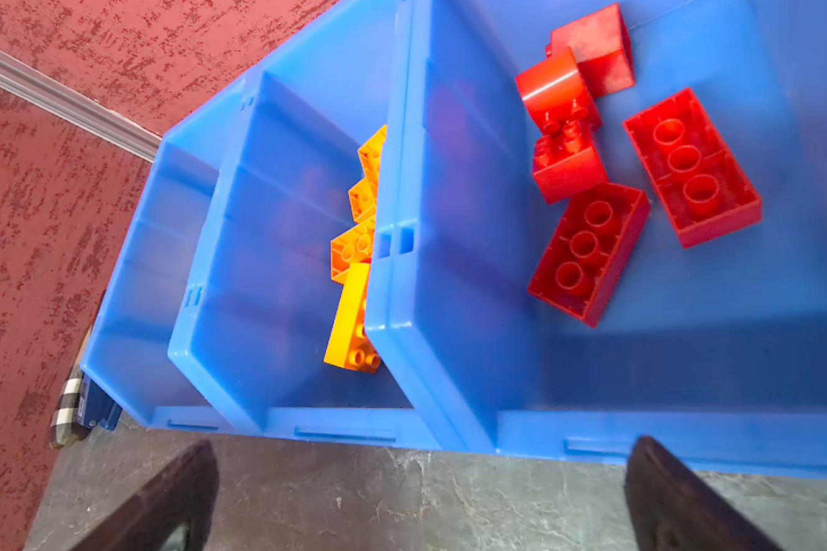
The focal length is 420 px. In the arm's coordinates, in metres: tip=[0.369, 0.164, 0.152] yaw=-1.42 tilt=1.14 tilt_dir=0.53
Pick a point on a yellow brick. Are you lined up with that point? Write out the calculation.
Yellow brick: pixel (350, 353)
Spot straight below the gripper: (604, 478)
Gap right in the image ~ -0.129 m
Gap up in the image ~ 0.068 m
Image right, in the arm's axes = (cos(yaw), sin(yaw)) = (cos(-1.42), sin(-1.42)) = (0.150, -0.989)
Image up, in the arm's axes = (-sin(yaw), cos(yaw)) = (0.989, 0.150)
Move = gap right * image right + gap up * image up = -0.129 * (0.150, -0.989) + 0.068 * (0.989, 0.150) = (0.048, 0.138) m
Target = tip + move = (0.369, 0.164) + (0.048, 0.138) = (0.417, 0.302) m
Length of the move = sqrt(0.048**2 + 0.138**2) = 0.146 m
Lined up (within 0.02 m)? 0.146 >= 0.02, so no
